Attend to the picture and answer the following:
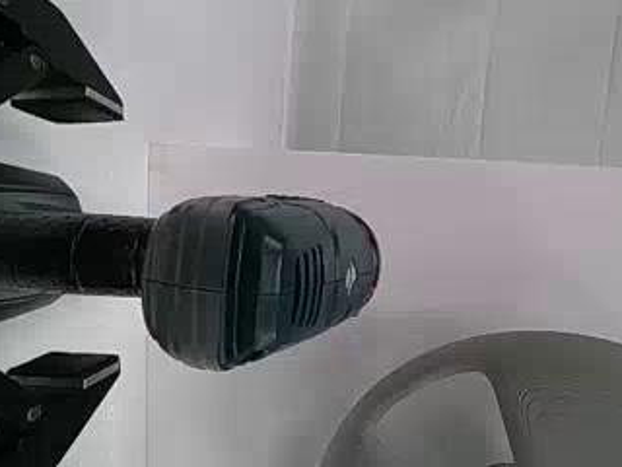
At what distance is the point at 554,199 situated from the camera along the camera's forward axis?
298 mm

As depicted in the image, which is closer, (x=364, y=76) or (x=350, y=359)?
(x=350, y=359)

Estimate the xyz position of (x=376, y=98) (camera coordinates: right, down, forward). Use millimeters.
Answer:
(135, -281, 877)

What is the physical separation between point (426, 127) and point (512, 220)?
61.5cm

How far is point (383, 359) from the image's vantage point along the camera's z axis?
0.32m

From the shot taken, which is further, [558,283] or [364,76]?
[364,76]

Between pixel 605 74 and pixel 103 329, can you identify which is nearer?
pixel 103 329

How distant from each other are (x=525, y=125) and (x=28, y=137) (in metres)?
0.88

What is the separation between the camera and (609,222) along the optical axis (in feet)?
0.97

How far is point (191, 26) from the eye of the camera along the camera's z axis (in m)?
0.40

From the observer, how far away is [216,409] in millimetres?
345

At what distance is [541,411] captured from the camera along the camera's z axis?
21.8 cm

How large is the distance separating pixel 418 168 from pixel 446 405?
0.577 ft

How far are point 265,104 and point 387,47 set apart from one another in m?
0.33

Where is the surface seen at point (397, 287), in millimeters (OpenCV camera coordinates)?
(65, 40, 317)

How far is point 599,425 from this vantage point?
21.1 cm

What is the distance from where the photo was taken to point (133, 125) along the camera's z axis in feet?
1.01

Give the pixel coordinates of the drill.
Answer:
(265, 283)
